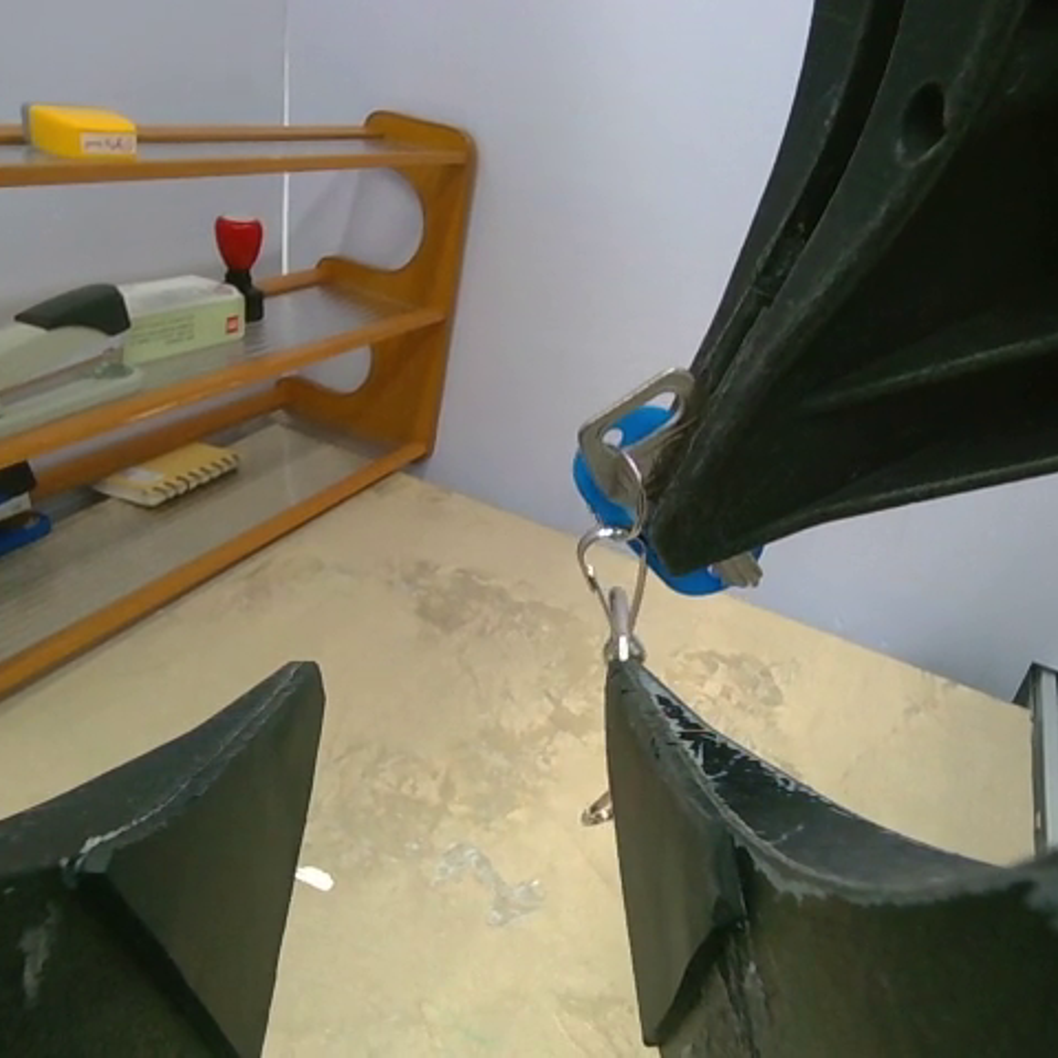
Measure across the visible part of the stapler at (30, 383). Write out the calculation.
Physical size ≈ 5.3 cm
Endpoints: (11, 324), (43, 420)
Apparent size = √((43 − 11)² + (420 − 324)²) = 101 px
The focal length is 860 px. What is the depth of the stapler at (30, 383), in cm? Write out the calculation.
Depth = focal length × physical size ÷ apparent size = 860 × 5.3 ÷ 101 = 45.1 cm
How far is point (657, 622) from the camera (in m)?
0.65
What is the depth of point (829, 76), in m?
0.13
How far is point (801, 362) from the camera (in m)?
0.13
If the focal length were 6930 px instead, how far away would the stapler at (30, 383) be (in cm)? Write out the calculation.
Depth = focal length × physical size ÷ apparent size = 6930 × 5.3 ÷ 101 = 363.7 cm
